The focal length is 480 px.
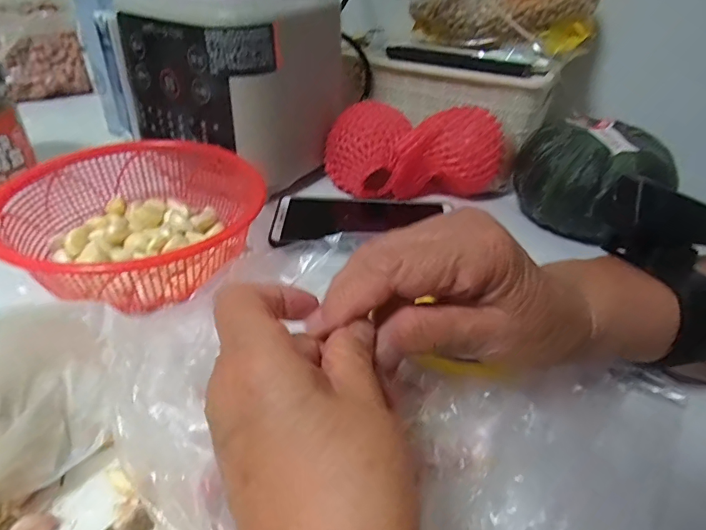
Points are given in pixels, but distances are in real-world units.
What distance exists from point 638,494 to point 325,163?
0.344 meters

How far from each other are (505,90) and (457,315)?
328mm

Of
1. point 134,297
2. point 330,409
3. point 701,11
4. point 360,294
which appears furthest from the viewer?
point 701,11

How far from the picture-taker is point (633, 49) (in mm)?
520

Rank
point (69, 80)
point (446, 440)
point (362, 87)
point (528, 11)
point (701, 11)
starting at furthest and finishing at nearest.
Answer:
point (69, 80) → point (362, 87) → point (528, 11) → point (701, 11) → point (446, 440)

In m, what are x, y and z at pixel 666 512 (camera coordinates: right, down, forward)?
(0.138, 0.108, 0.210)

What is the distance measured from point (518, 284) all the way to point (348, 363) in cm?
7.7

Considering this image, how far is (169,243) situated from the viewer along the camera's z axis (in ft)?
1.168

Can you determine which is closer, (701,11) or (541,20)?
(701,11)

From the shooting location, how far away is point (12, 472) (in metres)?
0.205

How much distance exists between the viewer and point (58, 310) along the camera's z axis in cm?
22.5

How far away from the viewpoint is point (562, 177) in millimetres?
367

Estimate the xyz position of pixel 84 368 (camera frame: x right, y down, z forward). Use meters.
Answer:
(-0.133, 0.051, 0.238)

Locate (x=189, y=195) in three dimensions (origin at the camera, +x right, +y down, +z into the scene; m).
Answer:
(-0.141, -0.060, 0.413)

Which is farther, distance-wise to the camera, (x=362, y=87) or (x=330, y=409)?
(x=362, y=87)

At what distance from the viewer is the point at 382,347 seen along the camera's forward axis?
0.203m

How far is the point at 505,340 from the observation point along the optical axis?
20.3 centimetres

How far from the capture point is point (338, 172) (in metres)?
0.435

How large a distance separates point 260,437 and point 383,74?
444 millimetres

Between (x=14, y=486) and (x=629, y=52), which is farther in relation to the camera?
(x=629, y=52)

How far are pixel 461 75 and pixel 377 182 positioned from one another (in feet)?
0.472

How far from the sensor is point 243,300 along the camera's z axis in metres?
0.181
